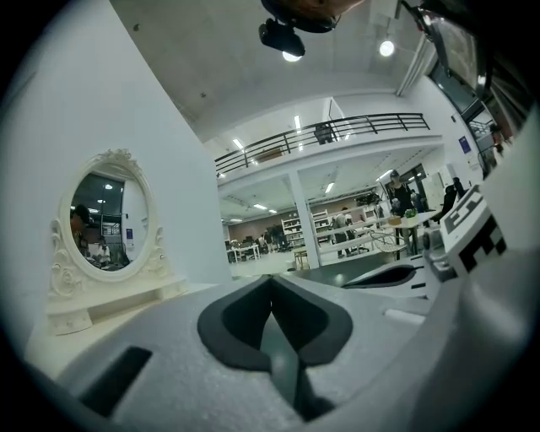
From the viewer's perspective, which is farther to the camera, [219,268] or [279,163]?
[279,163]

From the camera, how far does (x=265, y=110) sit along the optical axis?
3.58 meters

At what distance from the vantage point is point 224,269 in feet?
3.98

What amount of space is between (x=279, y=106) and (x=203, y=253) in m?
4.69

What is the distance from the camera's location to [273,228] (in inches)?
243.47

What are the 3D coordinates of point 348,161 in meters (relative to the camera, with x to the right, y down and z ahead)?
(2.079, -1.379, 2.884)

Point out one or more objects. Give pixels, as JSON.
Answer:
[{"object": "mirror", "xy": [105, 221]}]

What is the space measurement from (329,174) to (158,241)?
4.13 m

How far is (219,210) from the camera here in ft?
4.63

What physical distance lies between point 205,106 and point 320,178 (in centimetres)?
466.8

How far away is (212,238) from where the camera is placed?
1169 mm

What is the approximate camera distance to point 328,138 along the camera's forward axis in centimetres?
299.9

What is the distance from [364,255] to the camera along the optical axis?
3013 millimetres

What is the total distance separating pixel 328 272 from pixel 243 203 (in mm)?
3865

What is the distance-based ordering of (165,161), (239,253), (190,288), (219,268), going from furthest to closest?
1. (239,253)
2. (219,268)
3. (165,161)
4. (190,288)

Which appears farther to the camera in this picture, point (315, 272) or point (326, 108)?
point (326, 108)

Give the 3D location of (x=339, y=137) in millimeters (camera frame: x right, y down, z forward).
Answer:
(1912, -2082, 2915)

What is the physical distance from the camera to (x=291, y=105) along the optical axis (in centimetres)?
341.5
